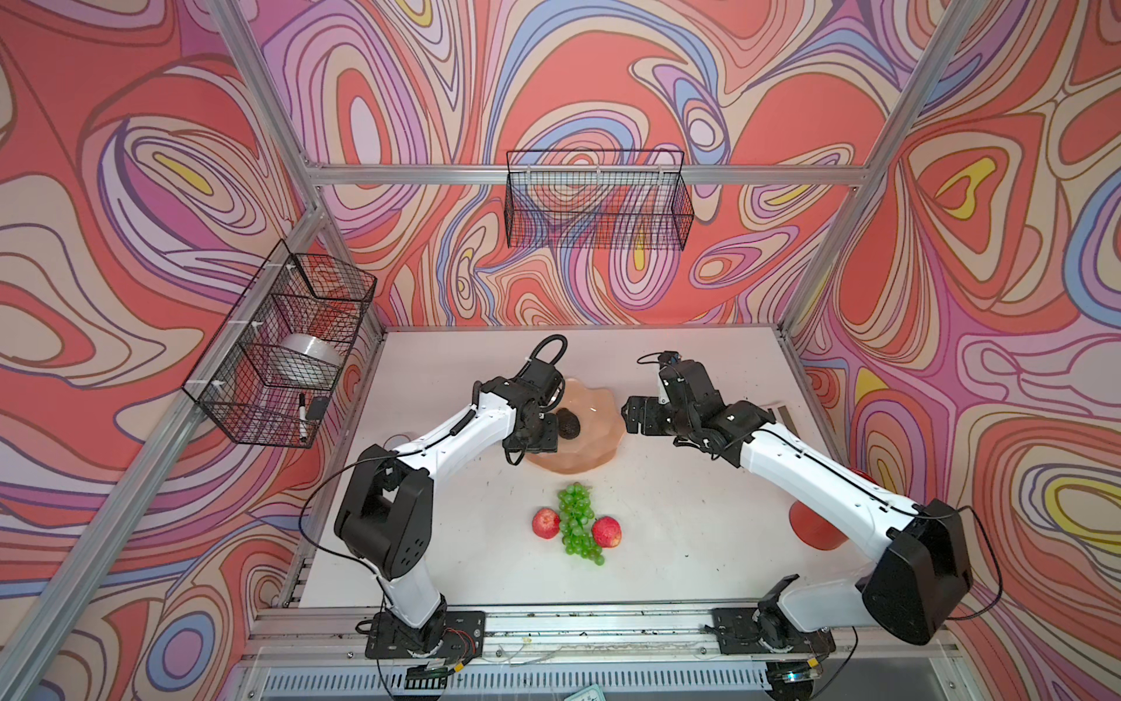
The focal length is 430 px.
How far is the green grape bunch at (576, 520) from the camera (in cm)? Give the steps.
Real size ~ 13.9 cm
Opposite edges: (569, 483), (584, 556)
Apparent size = sqrt((584 - 569)**2 + (556 - 483)**2) = 75 px
Depth = focal length * real size / apparent size = 430 * 13.9 / 75 = 79.7 cm
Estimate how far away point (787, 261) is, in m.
1.124
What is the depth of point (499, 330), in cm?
127.9
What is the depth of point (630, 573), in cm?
82.6
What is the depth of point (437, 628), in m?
0.663
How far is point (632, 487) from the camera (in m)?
0.930
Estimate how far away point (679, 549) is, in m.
0.847
